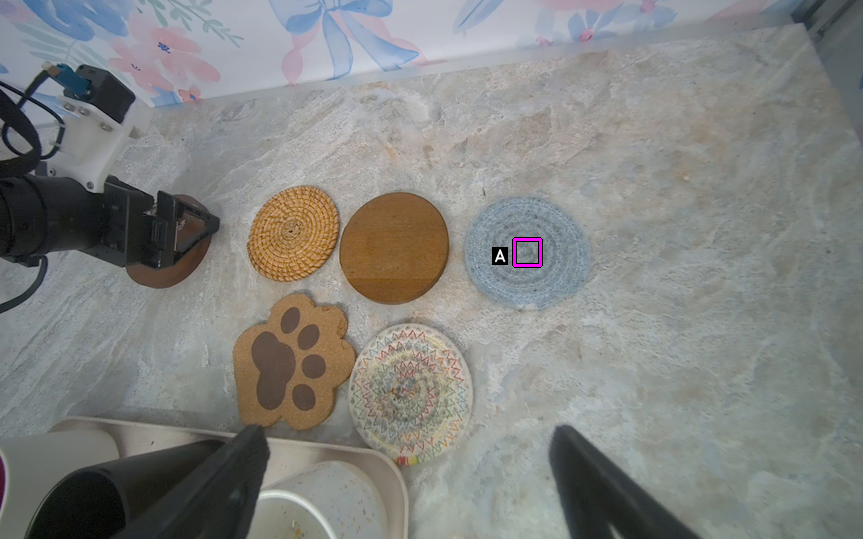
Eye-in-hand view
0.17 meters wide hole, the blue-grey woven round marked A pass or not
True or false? true
